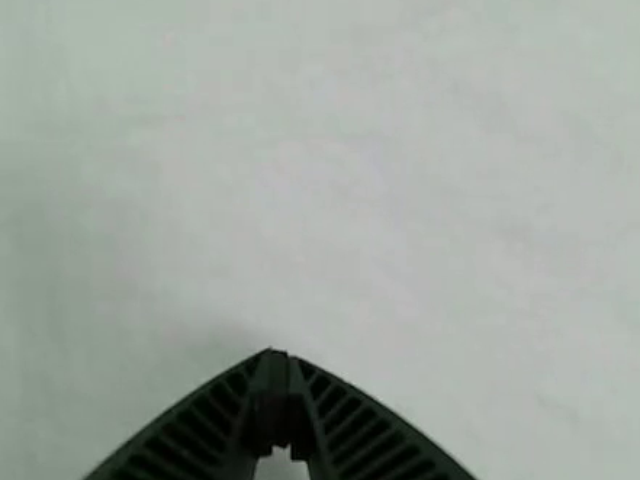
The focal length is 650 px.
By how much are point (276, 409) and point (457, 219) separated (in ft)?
0.189

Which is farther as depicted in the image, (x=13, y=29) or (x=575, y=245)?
(x=13, y=29)

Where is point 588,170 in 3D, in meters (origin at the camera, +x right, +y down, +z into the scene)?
(0.055, -0.014, 0.136)

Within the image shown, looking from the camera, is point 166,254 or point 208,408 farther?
point 166,254

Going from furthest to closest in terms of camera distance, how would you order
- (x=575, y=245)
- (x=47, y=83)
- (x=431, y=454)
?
1. (x=47, y=83)
2. (x=575, y=245)
3. (x=431, y=454)

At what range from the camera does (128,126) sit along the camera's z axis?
0.170 m

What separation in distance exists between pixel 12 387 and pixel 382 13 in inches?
5.14

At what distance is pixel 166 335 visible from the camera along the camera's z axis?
15.7cm

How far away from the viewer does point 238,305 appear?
6.03 inches

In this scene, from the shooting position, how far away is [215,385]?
0.380ft

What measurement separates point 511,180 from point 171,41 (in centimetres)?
9.2

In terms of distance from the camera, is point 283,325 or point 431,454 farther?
point 283,325

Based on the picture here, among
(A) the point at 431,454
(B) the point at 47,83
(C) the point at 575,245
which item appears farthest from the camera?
(B) the point at 47,83

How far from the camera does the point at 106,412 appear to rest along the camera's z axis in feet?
0.521

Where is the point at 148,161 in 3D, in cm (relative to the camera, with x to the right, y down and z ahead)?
(-4.3, -2.0, 16.7)

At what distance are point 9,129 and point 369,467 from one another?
0.141m

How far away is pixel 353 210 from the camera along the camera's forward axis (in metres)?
0.149

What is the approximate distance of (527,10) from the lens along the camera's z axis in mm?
145

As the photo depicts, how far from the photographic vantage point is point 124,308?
0.532 ft

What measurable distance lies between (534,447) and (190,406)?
0.069 metres

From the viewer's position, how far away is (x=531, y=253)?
0.136 m

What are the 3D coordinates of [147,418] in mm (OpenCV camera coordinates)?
(-41, 43, 155)
